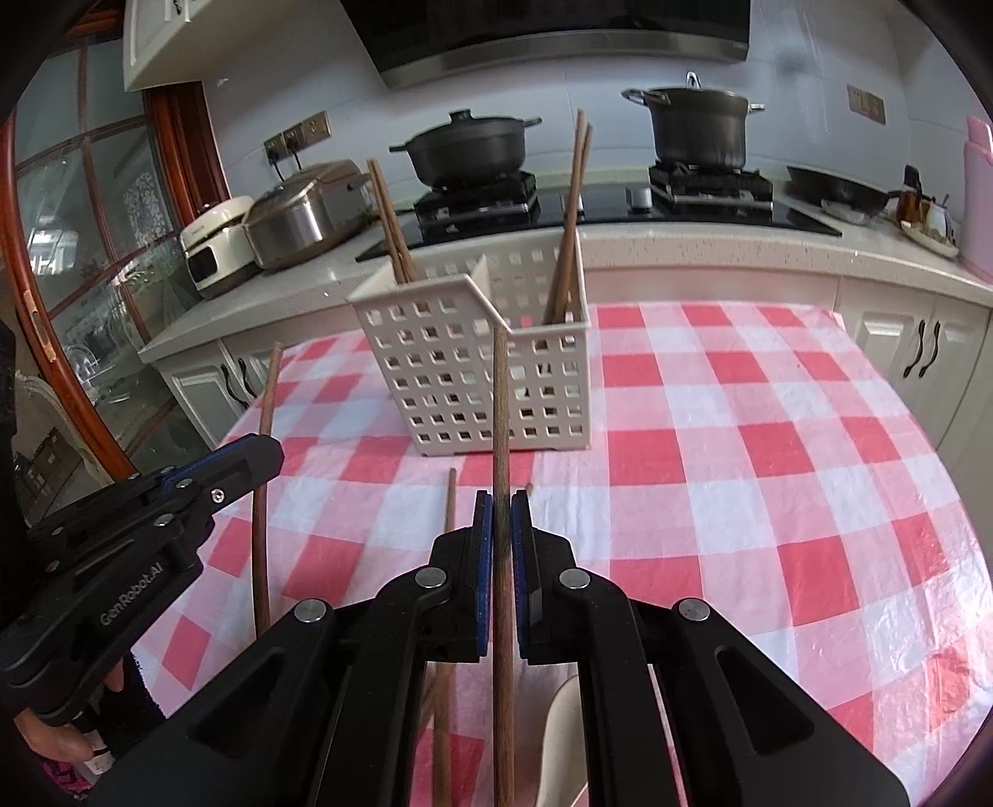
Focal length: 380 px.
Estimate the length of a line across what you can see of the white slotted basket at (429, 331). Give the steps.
Physical size: about 16.2 cm
Opposite edges: (460, 244), (487, 450)
Apparent size = sqrt((487 - 460)^2 + (450 - 244)^2) = 208 px
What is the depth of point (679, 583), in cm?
18.9
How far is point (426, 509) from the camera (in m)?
0.27
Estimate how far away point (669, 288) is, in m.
0.45
